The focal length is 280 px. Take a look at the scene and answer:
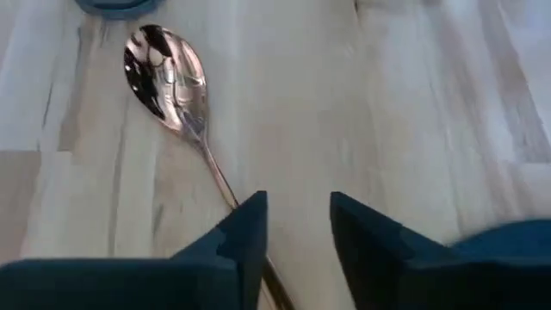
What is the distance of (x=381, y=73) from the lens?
0.636 ft

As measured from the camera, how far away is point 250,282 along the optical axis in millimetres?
72

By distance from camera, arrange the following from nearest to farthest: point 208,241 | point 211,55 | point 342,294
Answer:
point 208,241 → point 342,294 → point 211,55

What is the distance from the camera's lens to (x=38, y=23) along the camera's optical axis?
0.551 feet

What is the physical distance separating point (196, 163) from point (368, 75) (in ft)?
0.42

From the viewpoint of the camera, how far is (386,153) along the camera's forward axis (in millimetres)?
174

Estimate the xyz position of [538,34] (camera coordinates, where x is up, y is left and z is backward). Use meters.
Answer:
(0.103, -0.217, -0.231)

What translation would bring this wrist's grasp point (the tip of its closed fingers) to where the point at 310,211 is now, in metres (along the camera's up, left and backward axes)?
(-0.011, -0.008, -0.046)

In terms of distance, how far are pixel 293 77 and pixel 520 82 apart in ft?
0.58

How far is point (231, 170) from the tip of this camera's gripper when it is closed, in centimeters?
6.0

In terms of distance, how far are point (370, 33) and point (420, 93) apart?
0.06 metres

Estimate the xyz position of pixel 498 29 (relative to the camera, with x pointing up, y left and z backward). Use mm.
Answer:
(105, -181, -226)

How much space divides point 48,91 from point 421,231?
0.745 feet

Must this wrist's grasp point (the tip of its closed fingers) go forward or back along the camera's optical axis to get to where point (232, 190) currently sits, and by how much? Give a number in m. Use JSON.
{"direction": "forward", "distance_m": 0.043}

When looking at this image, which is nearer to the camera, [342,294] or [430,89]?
[342,294]

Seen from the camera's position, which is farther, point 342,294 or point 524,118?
point 524,118

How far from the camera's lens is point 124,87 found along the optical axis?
16.3 centimetres

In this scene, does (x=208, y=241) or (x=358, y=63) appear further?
(x=358, y=63)

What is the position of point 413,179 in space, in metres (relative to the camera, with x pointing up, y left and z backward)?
(-0.014, -0.084, -0.171)

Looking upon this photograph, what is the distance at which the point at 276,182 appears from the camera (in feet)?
0.52

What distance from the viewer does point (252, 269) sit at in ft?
0.24

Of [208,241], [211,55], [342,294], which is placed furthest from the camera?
[211,55]

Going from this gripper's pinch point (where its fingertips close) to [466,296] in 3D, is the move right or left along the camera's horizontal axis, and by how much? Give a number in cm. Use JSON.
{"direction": "right", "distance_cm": 1.9}

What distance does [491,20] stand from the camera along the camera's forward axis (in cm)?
22.8

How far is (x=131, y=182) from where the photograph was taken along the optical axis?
0.15 metres

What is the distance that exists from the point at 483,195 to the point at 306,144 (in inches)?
4.61

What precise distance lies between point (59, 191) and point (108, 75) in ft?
0.23
